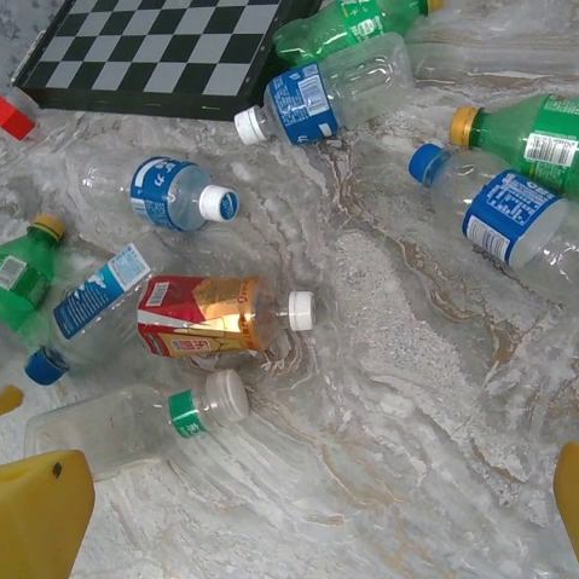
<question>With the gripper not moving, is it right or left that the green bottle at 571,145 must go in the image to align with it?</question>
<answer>Left</answer>
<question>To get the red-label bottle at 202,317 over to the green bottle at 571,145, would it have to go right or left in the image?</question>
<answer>Right</answer>
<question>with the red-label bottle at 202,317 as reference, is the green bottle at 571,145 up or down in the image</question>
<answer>Up</answer>
